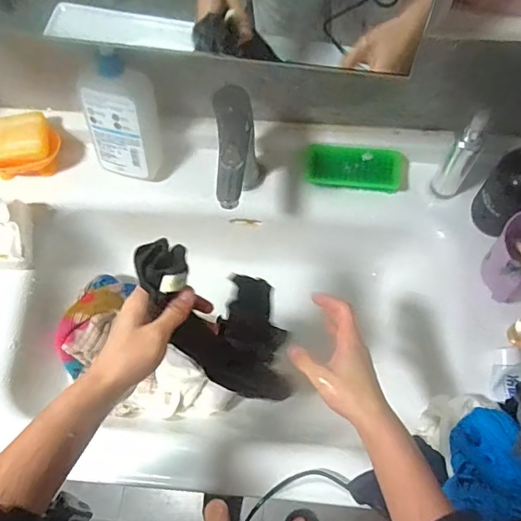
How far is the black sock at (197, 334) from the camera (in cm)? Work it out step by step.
Opposite edges: (143, 244), (265, 399)
Real size ≈ 21.9 cm
Apparent size = √((265 − 143)² + (399 − 244)²) = 197 px
Focal length ≈ 480 px
Distance from the camera = focal length × real size / apparent size = 480 × 21.9 / 197 = 53.4 cm
